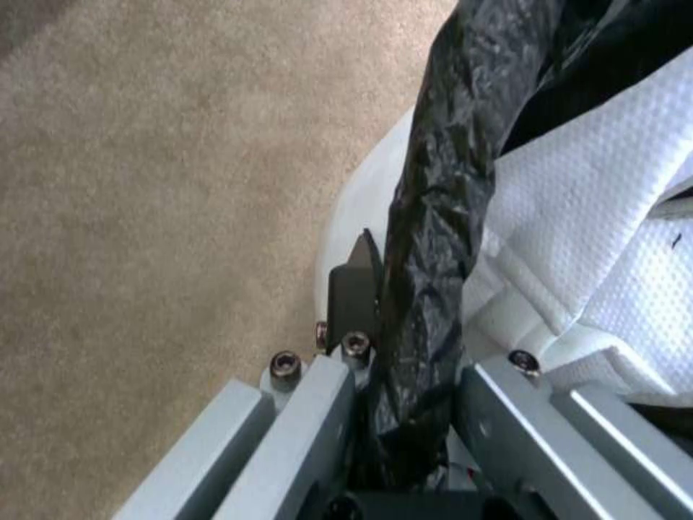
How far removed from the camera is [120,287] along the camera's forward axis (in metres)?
0.38

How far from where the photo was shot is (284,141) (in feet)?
1.62

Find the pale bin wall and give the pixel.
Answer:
(354,203)

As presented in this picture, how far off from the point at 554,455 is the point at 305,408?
0.05 metres

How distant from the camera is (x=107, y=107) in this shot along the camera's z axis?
424 mm

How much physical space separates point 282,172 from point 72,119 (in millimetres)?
246

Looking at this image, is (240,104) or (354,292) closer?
(354,292)

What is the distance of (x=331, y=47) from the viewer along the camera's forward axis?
1.872 ft

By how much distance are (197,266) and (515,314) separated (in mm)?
349

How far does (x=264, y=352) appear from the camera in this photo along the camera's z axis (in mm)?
409

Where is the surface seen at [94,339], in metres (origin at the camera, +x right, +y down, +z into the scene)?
(-0.256, 0.061, 0.357)

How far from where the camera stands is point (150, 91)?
44.8 cm

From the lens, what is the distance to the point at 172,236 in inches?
16.10

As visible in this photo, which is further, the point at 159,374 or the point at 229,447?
the point at 159,374

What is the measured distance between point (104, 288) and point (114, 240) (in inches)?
1.66

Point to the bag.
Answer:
(441, 188)

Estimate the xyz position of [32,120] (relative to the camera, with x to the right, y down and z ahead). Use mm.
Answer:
(-352, -117, 393)

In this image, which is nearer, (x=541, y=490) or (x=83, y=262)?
(x=541, y=490)

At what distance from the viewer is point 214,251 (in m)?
0.42
